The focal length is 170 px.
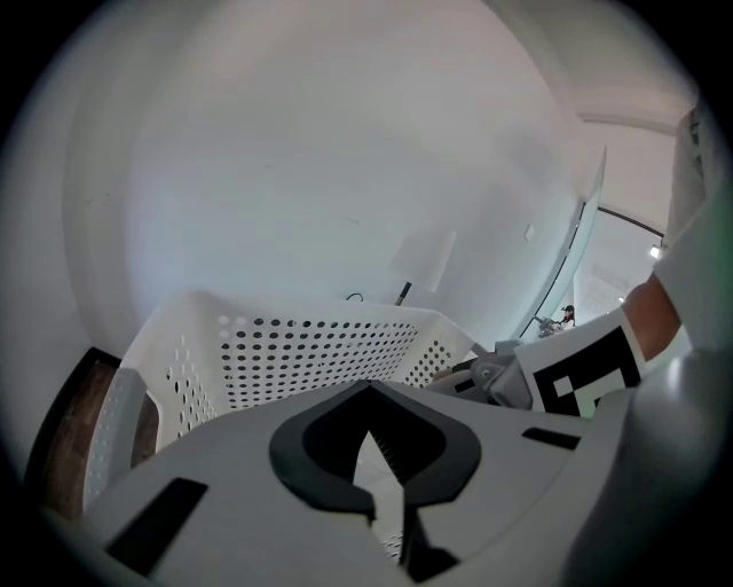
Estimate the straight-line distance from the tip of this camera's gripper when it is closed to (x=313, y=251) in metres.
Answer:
0.491

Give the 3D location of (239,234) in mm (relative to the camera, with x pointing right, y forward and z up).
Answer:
(-374, 426, 177)

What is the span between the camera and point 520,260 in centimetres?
90.6

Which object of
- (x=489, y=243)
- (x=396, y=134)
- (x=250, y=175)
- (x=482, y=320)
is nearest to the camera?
(x=250, y=175)

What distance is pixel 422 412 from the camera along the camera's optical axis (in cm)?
6.7

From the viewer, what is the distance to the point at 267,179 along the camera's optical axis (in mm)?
387

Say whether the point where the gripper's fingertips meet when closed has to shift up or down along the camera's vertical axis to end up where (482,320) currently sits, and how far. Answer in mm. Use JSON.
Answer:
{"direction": "down", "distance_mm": 124}

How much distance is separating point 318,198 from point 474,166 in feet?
2.081

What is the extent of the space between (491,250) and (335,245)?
2.623 feet

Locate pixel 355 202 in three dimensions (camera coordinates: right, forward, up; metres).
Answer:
(-0.036, 0.497, 0.286)

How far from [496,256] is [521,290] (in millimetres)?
573

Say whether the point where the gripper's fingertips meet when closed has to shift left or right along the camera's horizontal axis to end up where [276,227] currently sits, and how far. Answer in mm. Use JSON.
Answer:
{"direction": "left", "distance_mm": 275}

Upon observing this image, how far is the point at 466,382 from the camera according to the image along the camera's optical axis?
11.1 centimetres

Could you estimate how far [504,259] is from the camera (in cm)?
84.3

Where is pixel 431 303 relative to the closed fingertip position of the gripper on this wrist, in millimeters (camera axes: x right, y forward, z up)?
(302, 693, 11)

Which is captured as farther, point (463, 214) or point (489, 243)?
point (489, 243)

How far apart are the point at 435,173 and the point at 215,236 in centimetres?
75.2

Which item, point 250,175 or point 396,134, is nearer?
point 250,175

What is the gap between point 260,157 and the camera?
350 mm

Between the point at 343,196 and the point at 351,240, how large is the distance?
0.139 meters

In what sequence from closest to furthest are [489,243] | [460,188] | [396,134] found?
[396,134] → [460,188] → [489,243]

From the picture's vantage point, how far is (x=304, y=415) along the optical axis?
6.2 cm

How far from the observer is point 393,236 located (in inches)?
23.01

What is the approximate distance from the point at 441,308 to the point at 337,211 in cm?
67.7

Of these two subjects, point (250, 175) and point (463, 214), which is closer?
point (250, 175)

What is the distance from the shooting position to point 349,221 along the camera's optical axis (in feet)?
1.706

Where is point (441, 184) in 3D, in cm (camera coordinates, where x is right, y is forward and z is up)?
(27.5, 54.5, 40.9)
